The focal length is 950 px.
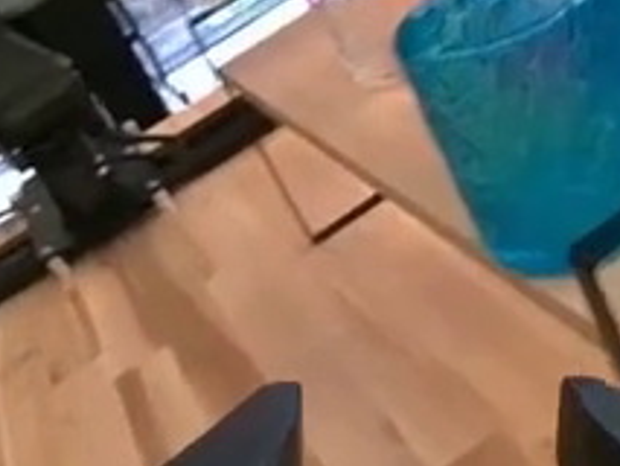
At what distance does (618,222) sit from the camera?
0.809ft

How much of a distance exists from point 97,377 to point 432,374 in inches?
10.50

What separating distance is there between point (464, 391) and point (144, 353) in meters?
0.26

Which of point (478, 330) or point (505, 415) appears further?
point (478, 330)

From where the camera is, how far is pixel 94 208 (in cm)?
84.0

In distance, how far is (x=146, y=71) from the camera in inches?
48.73

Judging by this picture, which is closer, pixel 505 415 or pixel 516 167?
pixel 516 167

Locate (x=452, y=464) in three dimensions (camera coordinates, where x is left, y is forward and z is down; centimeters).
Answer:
(-6.9, 45.2, 11.2)

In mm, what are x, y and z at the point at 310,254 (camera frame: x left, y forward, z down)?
(-1, 667, 16)

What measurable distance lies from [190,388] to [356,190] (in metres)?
0.20

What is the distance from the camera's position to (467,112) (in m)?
0.27

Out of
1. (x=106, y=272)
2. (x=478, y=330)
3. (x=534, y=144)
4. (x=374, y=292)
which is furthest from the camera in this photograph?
(x=106, y=272)

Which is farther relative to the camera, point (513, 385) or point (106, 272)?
point (106, 272)

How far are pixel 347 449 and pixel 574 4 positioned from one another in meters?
0.30

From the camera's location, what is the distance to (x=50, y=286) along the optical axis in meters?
0.82

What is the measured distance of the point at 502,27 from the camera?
260 millimetres

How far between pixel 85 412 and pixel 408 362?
0.780 feet

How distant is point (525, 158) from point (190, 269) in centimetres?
48.8

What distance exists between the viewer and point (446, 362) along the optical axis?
0.51 m

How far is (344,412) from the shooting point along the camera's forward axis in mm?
519

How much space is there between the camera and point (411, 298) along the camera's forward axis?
22.64 inches

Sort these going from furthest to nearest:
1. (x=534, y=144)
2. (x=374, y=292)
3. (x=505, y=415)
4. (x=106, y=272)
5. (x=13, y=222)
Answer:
(x=13, y=222)
(x=106, y=272)
(x=374, y=292)
(x=505, y=415)
(x=534, y=144)

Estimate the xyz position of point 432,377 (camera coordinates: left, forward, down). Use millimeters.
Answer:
(-67, 508, 78)
